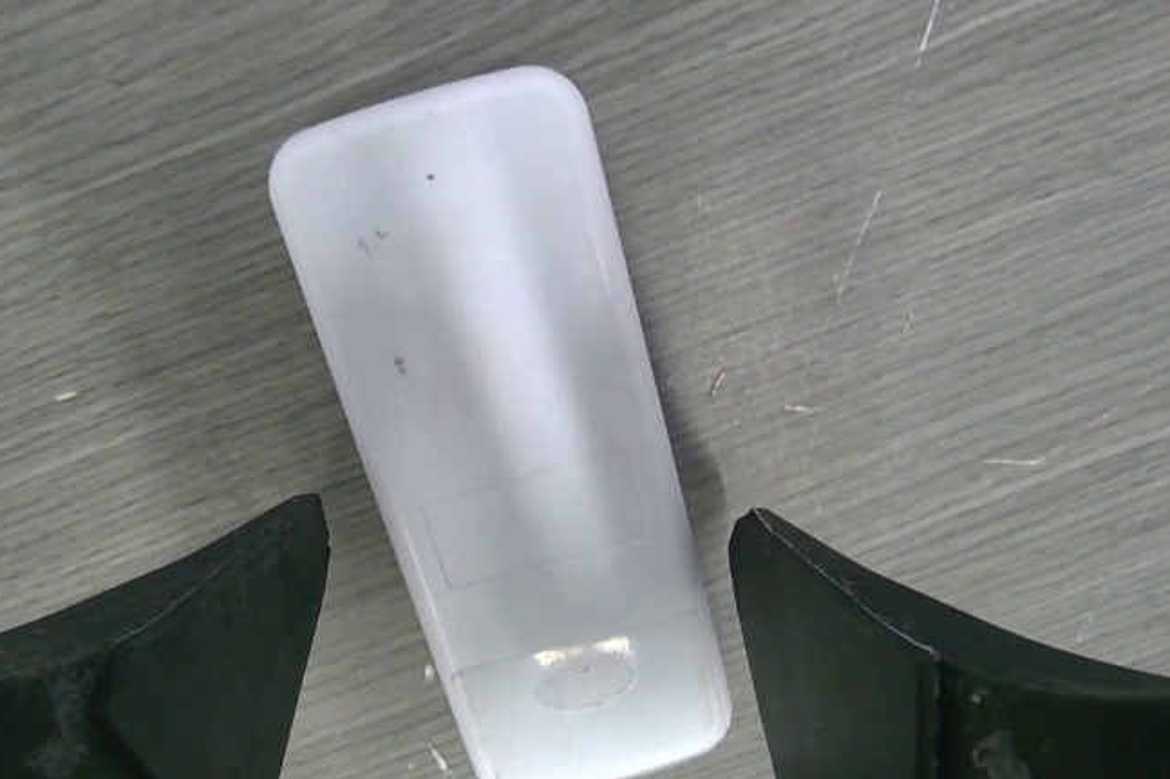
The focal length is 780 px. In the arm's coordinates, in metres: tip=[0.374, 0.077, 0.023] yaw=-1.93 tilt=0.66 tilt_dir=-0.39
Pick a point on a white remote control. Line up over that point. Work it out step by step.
White remote control: pixel (496, 416)
Going straight down, the gripper lands at: (527, 524)
Gap right in the image ≈ -0.005 m
Gap up in the image ≈ 0.023 m
Image right, in the arm's axes = (cos(yaw), sin(yaw)) = (cos(-1.93), sin(-1.93)) = (-0.352, -0.936)
Image up, in the arm's axes = (-sin(yaw), cos(yaw)) = (0.936, -0.352)
Move = gap right * image right + gap up * image up = -0.005 * (-0.352, -0.936) + 0.023 * (0.936, -0.352) = (0.023, -0.003) m
New position = tip + move = (0.374, 0.077) + (0.023, -0.003) = (0.397, 0.074) m
Length of the move = sqrt(0.023^2 + (-0.003)^2) = 0.023 m
Already lined up (within 0.02 m)? 0.023 >= 0.02, so no
